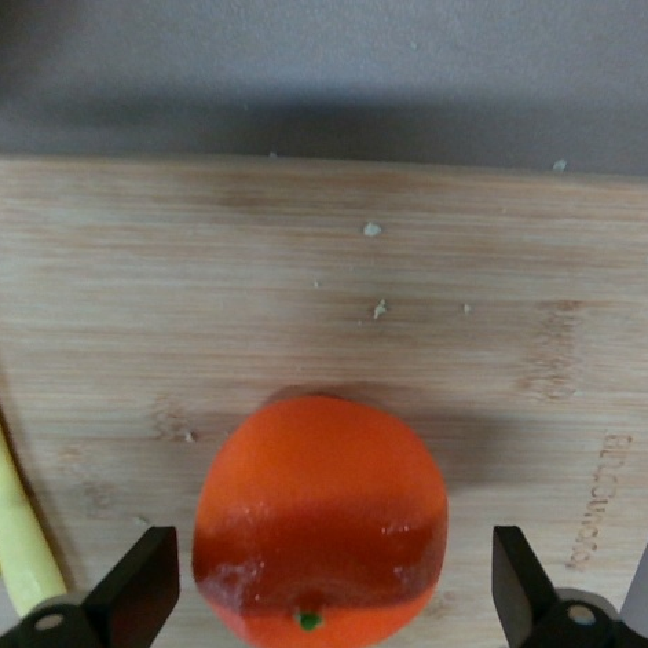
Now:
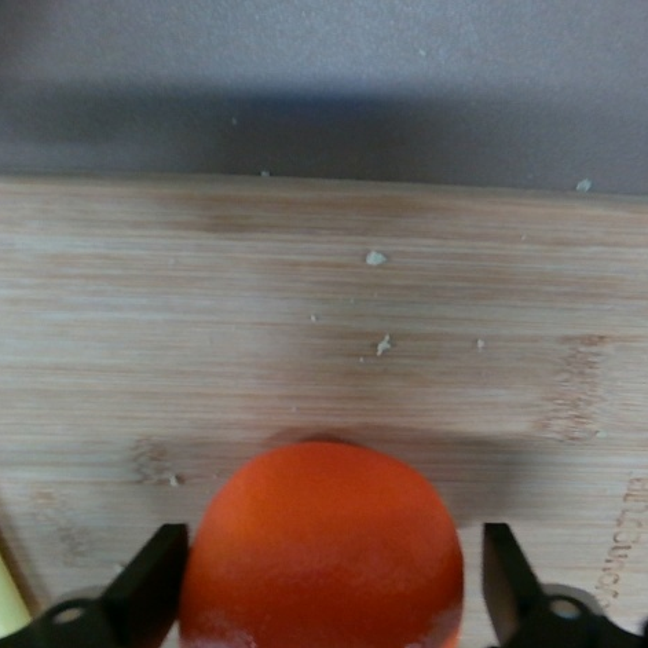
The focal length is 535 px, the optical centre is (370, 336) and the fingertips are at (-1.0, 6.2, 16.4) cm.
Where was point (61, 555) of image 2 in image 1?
[85, 507]
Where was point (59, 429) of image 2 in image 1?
[86, 388]
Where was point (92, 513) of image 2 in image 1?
[114, 468]
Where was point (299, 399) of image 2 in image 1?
[303, 360]
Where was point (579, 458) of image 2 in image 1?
[559, 416]
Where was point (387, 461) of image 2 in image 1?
[381, 419]
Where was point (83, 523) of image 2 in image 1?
[105, 477]
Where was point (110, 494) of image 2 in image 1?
[131, 450]
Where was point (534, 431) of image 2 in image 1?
[517, 390]
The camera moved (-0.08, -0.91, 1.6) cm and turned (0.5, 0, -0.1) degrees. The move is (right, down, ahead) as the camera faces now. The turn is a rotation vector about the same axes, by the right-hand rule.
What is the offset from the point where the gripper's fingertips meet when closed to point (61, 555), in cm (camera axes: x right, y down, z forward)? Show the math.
Same point in image 1: (85, 507)
Lens distortion: small
Corrected for the turn = (85, 507) rotated by (-0.5, 0, 0.1) degrees = (84, 512)
Shift in y = 512 - 555 = -43 px
Pixels from centre = 512 - 336 = 176 px
Depth = (focal length * move down - pixels from centre * move ahead) / shift = (535 * (-0.91) - 176 * 1.6) / (-43) = (-486.85 - 281.6) / (-43) = -768.45 / (-43) = 17.9 cm
Right of the camera: about -10.5 cm
Down from the camera: about 7.4 cm
From the fingertips = (right, down, depth) - fingertips = (-10.5, 7.4, 17.9) - (-1.0, 6.2, 16.4) = (-9.5, 1.2, 1.5) cm
Would closing now pinch that exact spot? no
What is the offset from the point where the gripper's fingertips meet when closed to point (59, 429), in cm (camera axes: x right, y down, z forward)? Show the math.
Same point in image 1: (86, 388)
Lens distortion: small
Corrected for the turn = (86, 388) rotated by (-0.5, 0, 0.1) degrees = (86, 392)
Shift in y = 392 - 429 = -37 px
Pixels from centre = 392 - 336 = 56 px
Depth = (focal length * move down - pixels from centre * move ahead) / shift = (535 * (-0.91) - 56 * 1.6) / (-37) = (-486.85 - 89.6) / (-37) = -576.45 / (-37) = 15.6 cm
Right of the camera: about -9.2 cm
Down from the camera: about 2.8 cm
From the fingertips = (right, down, depth) - fingertips = (-9.2, 2.8, 15.6) - (-1.0, 6.2, 16.4) = (-8.2, -3.4, -0.8) cm
Would closing now pinch that exact spot? no
